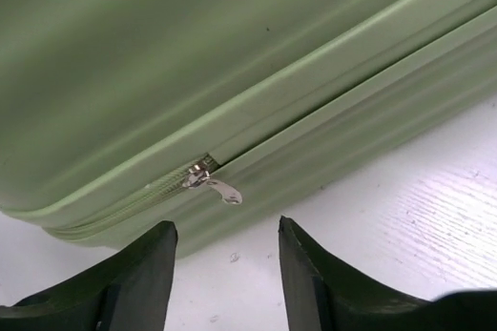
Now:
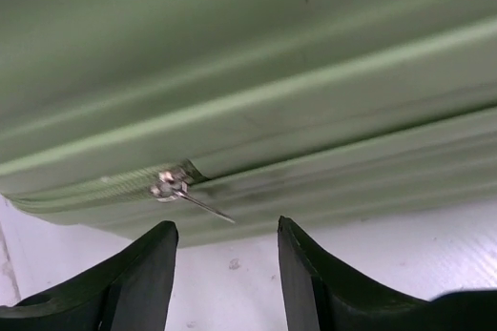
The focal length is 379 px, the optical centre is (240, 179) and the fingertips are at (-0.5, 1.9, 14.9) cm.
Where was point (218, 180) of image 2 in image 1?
[228, 164]
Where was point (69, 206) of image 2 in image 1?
[120, 217]
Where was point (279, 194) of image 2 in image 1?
[272, 169]
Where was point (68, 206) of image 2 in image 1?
[119, 218]
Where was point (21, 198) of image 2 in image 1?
[77, 226]
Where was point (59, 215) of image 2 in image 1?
[110, 230]
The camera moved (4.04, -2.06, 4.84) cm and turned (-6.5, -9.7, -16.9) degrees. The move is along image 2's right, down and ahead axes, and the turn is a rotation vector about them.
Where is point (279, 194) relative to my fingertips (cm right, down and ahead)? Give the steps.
Match in image 1: (272, 169)
Lens distortion: small
Corrected for the turn = (272, 169) rotated by (6.5, 9.7, 16.9) degrees = (346, 145)
Disparity in x = 346 − 279 = 67 px
Pixels from centre = 346 − 240 = 106 px
Depth = (focal length × move right − pixels from centre × move ahead) ÷ disparity = (379 × 4.04 − 106 × 4.84) ÷ 67 = (1531.16 − 513.04) ÷ 67 = 1018.12 ÷ 67 = 15.2 cm
Right of the camera = (x − centre x) × depth ÷ focal length = (279 − 240) × 15.2 ÷ 379 = 1.6 cm
Down from the camera = (y − centre y) × depth ÷ focal length = (194 − 179) × 15.2 ÷ 379 = 0.6 cm
Offset = (right, down, depth) − fingertips = (1.6, 0.6, 15.2) − (-0.5, 1.9, 14.9) = (2.1, -1.3, 0.3) cm
Would the fingertips close on that exact spot? maybe
